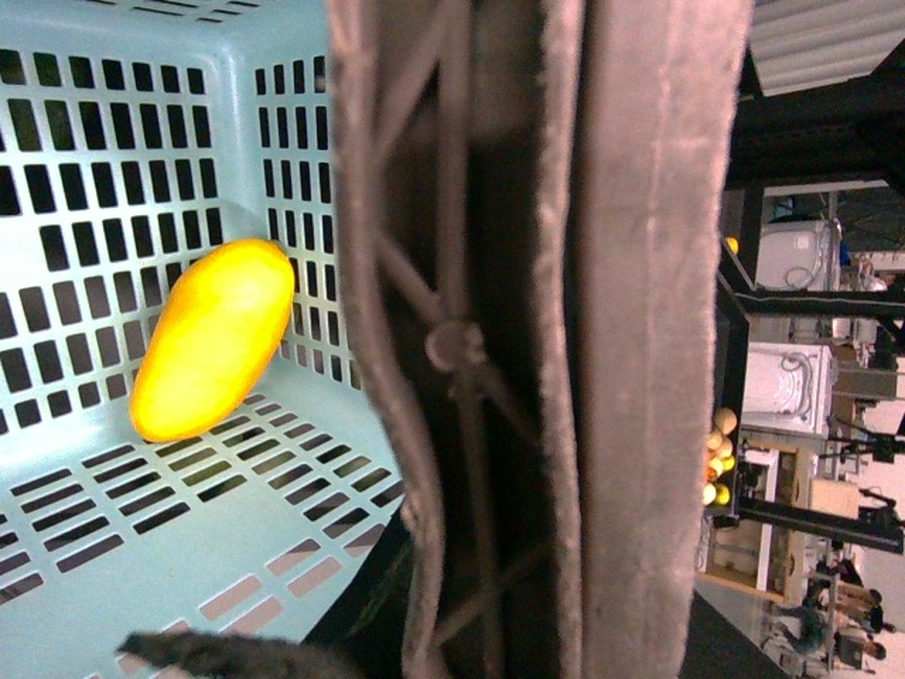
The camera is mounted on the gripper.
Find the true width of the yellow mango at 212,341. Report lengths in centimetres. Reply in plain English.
The yellow mango at 212,341 measures 5.8 centimeters across.
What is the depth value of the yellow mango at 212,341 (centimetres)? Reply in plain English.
Along the camera's viewing axis, the yellow mango at 212,341 is 28.6 centimeters out.
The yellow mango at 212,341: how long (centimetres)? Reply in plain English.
Based on the photo, the length of the yellow mango at 212,341 is estimated at 11.5 centimeters.
